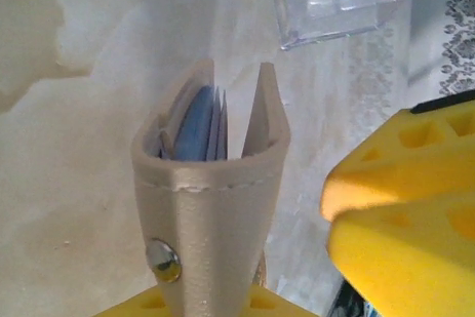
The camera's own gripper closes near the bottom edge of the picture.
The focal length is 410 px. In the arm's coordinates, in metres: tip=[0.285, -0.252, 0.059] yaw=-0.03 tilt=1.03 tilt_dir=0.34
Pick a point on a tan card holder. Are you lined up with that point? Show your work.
Tan card holder: pixel (207, 198)
Going straight down, the gripper lands at: (76, 265)
Offset right in the picture ≈ -0.031 m (measured parallel to the ground, though from here the point appears right of the landing spot)
Offset up in the picture ≈ 0.034 m
Picture right, in the arm's axes = (cos(yaw), sin(yaw)) = (cos(-0.03), sin(-0.03)) = (1.000, -0.030)
Picture up, in the arm's axes = (-sin(yaw), cos(yaw)) = (0.030, 1.000)
Move = offset right × picture right + offset up × picture up = -0.031 × (1.000, -0.030) + 0.034 × (0.030, 1.000) = (-0.030, 0.035) m
Target = tip + move = (0.285, -0.252) + (-0.030, 0.035) = (0.255, -0.217) m
Length of the move = √((-0.030)² + 0.035²) = 0.046 m
Lined up (within 0.02 m)? 0.046 ≥ 0.02, so no
